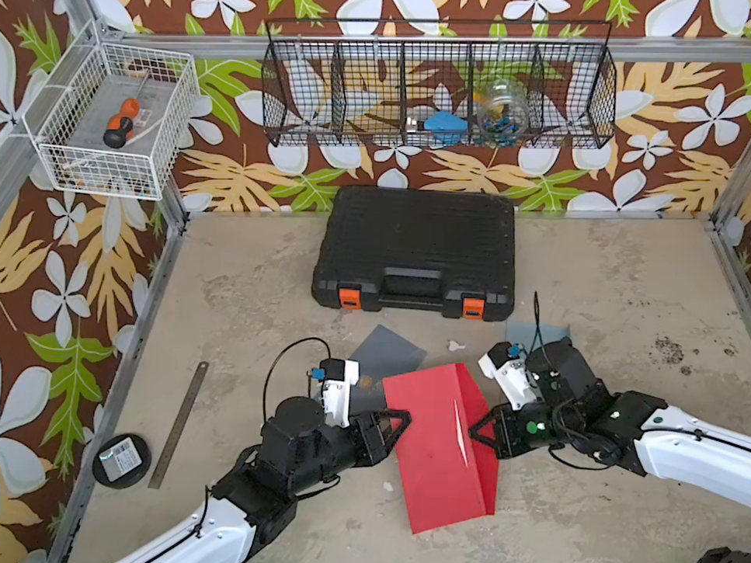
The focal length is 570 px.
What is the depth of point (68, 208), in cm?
89.0
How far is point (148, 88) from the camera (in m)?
0.928
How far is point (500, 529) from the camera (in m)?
0.832
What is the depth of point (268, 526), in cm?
62.1
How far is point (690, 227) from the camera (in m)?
1.228
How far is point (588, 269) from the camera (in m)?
1.149
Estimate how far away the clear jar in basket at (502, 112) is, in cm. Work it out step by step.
True span ~ 11.8 cm
Endpoints: (502, 76), (502, 147)
Span in the image = 147 - 76 = 71 px
Depth = focal length * true span / span in the image = 570 * 11.8 / 71 = 94.7 cm
